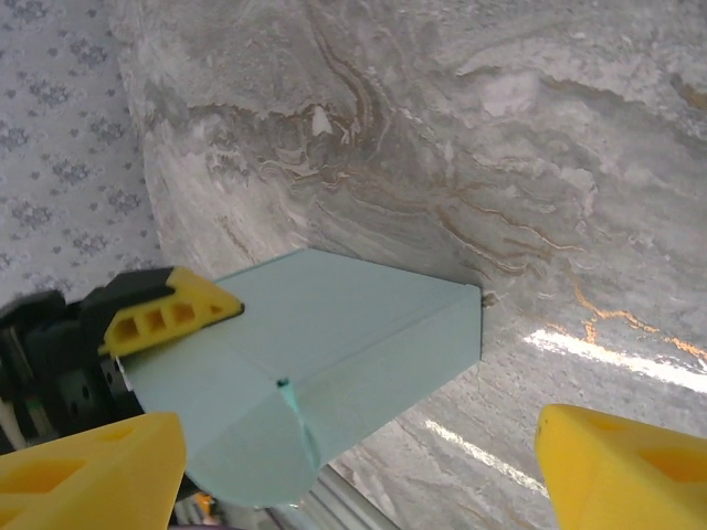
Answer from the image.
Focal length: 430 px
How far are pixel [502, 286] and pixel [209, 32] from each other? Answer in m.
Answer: 0.333 m
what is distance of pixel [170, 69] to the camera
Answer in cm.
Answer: 46.9 cm
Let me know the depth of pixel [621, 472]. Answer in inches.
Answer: 2.6 in
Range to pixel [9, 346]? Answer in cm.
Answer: 17.5 cm
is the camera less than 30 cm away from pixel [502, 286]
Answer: yes
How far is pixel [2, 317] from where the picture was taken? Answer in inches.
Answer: 7.0 in
